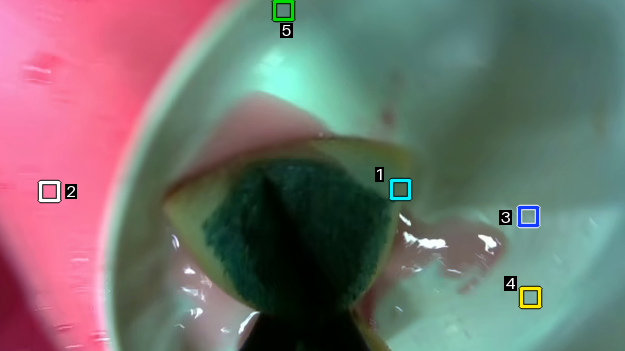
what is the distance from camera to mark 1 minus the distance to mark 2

approximately 21mm

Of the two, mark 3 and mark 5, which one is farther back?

mark 3

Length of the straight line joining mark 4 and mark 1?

approximately 75mm

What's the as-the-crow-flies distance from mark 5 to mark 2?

approximately 64mm

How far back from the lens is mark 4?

approximately 125mm

